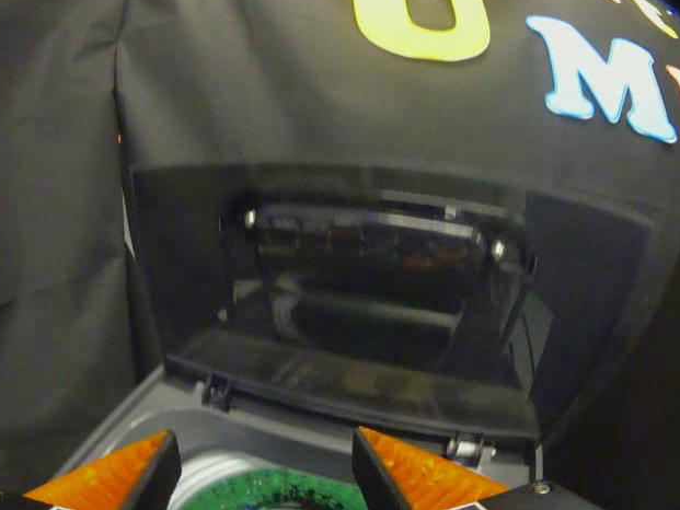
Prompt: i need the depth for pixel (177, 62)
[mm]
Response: 554 mm

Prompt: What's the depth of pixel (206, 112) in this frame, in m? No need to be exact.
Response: 0.60 m

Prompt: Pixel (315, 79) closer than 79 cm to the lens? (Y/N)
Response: Y

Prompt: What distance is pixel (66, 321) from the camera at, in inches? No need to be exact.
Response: 20 in

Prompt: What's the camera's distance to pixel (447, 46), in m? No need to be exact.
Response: 0.60 m

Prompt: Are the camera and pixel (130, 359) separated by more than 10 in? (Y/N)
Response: Y

